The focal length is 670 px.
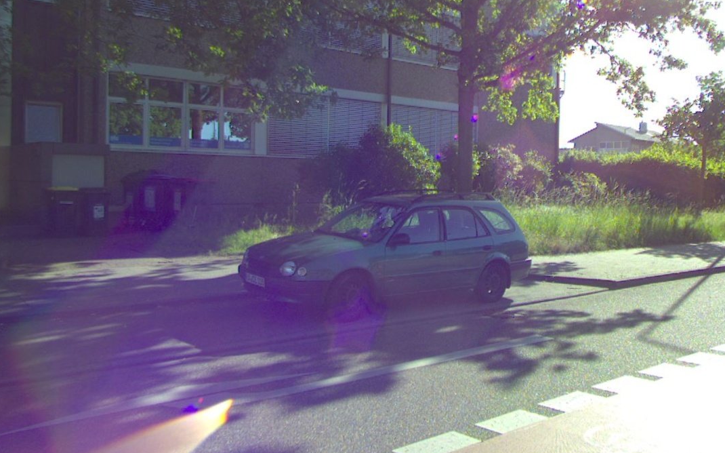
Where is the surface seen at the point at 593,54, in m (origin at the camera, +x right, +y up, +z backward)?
(6.41, 4.56, -18.09)

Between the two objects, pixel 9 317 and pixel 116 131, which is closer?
pixel 9 317

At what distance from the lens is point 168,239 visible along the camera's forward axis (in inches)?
532

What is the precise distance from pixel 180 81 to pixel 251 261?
14774mm

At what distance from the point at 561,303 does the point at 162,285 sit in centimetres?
540

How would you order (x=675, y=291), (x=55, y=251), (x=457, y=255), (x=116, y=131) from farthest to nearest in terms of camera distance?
(x=116, y=131) → (x=55, y=251) → (x=675, y=291) → (x=457, y=255)

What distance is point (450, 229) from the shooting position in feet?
32.2

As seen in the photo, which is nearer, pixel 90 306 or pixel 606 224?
pixel 90 306

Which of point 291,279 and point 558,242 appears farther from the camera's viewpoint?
point 558,242

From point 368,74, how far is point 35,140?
11.3 m

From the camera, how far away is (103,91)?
18.9 meters

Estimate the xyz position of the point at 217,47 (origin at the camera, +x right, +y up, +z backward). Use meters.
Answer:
(-2.31, 2.76, -10.76)

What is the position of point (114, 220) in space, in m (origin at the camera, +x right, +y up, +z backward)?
(-6.33, 0.17, -17.60)

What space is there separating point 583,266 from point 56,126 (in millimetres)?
14513

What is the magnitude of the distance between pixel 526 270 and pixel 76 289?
7009 millimetres

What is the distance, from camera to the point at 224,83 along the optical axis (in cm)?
882

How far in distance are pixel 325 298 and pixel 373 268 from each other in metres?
0.64

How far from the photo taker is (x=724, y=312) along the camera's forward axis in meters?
8.37

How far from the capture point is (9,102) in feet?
58.4

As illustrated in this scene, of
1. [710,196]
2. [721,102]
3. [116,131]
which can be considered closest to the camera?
[116,131]

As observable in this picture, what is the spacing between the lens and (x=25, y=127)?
1841 cm

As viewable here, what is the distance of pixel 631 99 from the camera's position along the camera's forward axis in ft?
60.9

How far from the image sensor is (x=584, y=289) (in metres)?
10.4
